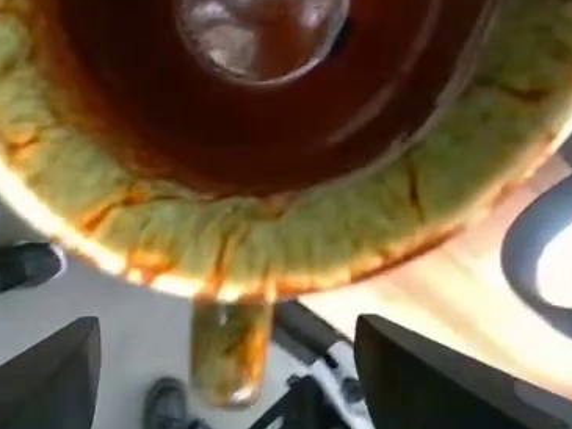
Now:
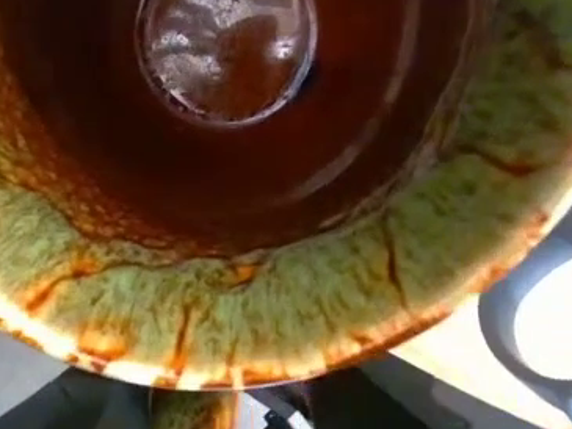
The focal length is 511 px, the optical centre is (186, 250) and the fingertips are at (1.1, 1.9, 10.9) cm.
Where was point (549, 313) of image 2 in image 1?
[571, 256]
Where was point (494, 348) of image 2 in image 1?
[517, 291]
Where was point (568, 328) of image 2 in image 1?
out of view
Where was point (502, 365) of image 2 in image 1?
[523, 305]
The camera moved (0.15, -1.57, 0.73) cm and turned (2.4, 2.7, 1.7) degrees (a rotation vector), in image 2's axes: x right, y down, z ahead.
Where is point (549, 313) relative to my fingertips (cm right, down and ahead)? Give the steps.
Match in image 1: (571, 256)
Lens distortion: small
With the camera's turn undone = (571, 256) rotated by (-2.4, -2.7, -1.7) degrees = (535, 266)
Parallax in y = 266 - 313 = -47 px
Pixels from centre = 266 - 250 = 16 px
Depth = (focal length × move down - pixels from centre × move ahead) / parallax = (511 × (-1.57) - 16 × 0.73) / (-47) = (-802.27 - 11.68) / (-47) = -813.95 / (-47) = 17.3 cm
Right of the camera ≈ 12.5 cm
Down from the camera ≈ 2.2 cm
From the fingertips = (right, down, depth) - fingertips = (12.5, 2.2, 17.3) - (1.1, 1.9, 10.9) = (11.4, 0.3, 6.4) cm
Between the fingers? no
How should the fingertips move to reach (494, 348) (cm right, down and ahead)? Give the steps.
Match in image 1: (517, 291)
Lens distortion: small
With the camera's turn undone = (517, 291) rotated by (-2.4, -2.7, -1.7) degrees = (486, 302)
Parallax in y = 302 - 348 = -46 px
Pixels from centre = 302 - 250 = 52 px
Depth = (focal length × move down - pixels from centre × move ahead) / parallax = (511 × (-1.57) - 52 × 0.73) / (-46) = (-802.27 - 37.96) / (-46) = -840.23 / (-46) = 18.3 cm
Right of the camera ≈ 11.2 cm
Down from the camera ≈ 3.6 cm
From the fingertips = (right, down, depth) - fingertips = (11.2, 3.6, 18.3) - (1.1, 1.9, 10.9) = (10.1, 1.7, 7.4) cm
Between the fingers? no
